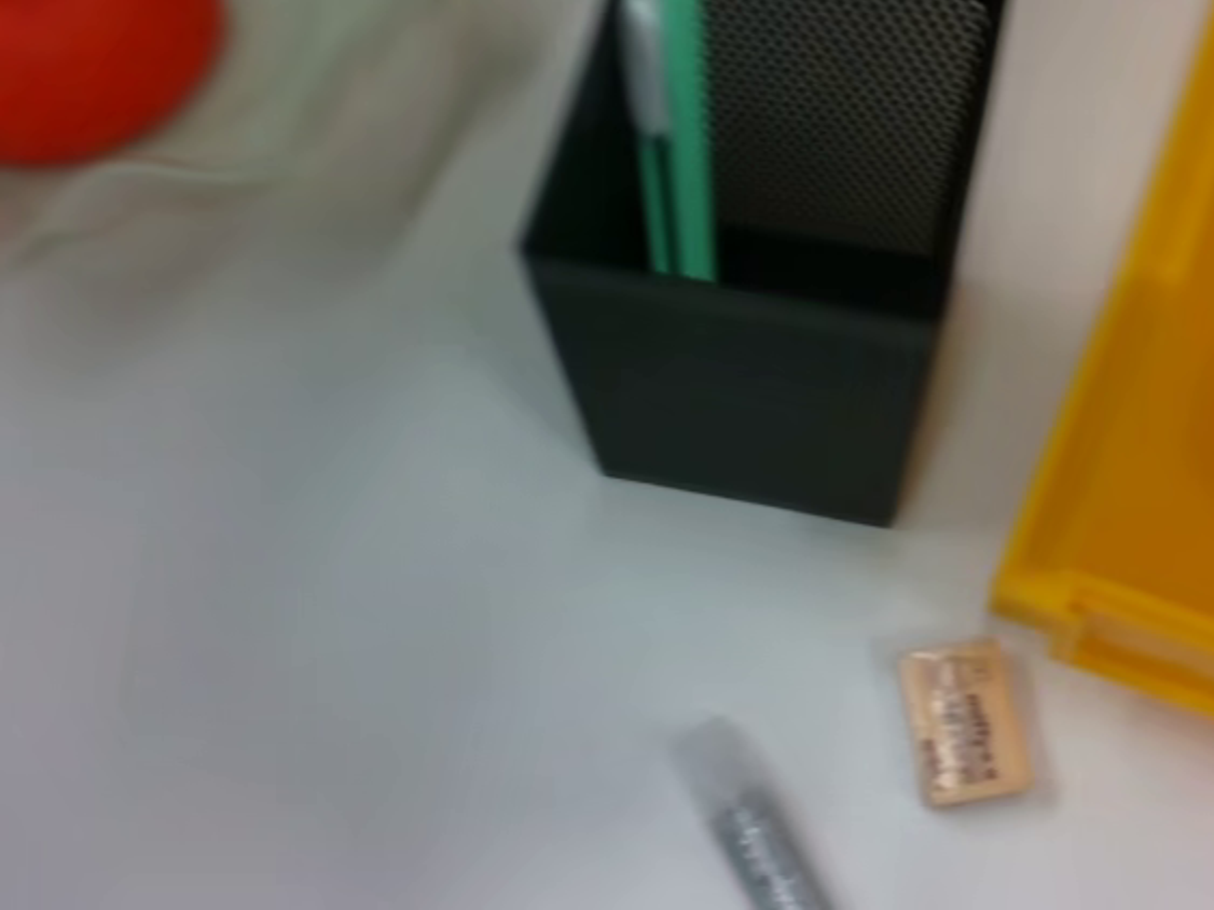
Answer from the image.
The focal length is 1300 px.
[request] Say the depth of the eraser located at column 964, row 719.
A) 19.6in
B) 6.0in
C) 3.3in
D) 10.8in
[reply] D) 10.8in
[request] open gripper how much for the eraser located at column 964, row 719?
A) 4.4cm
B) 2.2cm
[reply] B) 2.2cm
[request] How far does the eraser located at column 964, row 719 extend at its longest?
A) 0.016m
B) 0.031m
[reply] B) 0.031m
